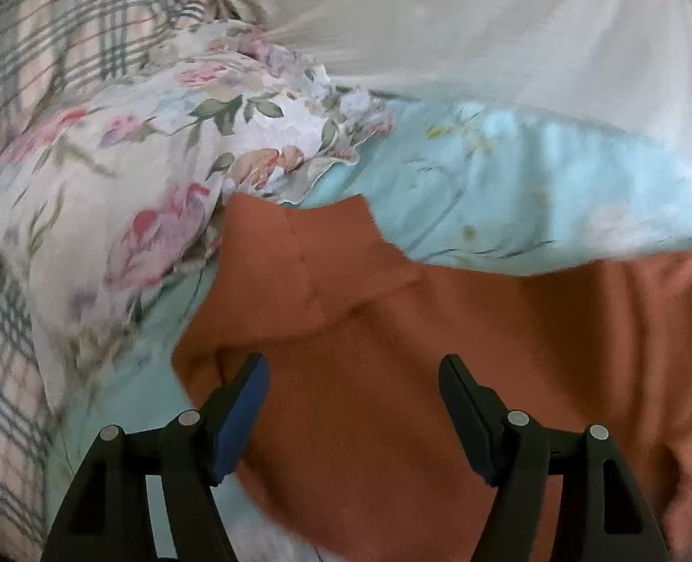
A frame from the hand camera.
Input: Work out how far the spot at x=348, y=261 is from the camera's viewpoint. [inches]
Output: 7.4 in, roughly.
Input: Find the depth of the spot at x=564, y=494. [inches]
Output: Roughly 2.1 in.
Input: Is the spot at x=196, y=99 or is the spot at x=378, y=384 the farther one from the camera?
Output: The spot at x=196, y=99 is the more distant one.
Input: What depth does the camera see the spot at x=247, y=174 at, in inches?
Output: Looks like 9.5 in.
Input: does the camera sit more than 3 in from the spot at x=163, y=89
Output: yes
